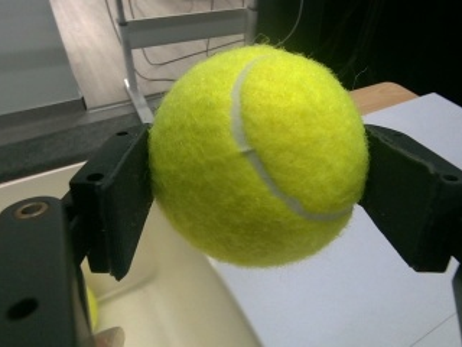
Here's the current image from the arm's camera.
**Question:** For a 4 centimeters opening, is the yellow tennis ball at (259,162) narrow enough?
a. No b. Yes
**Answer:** a

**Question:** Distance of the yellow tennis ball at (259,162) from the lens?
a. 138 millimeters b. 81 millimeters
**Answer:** b

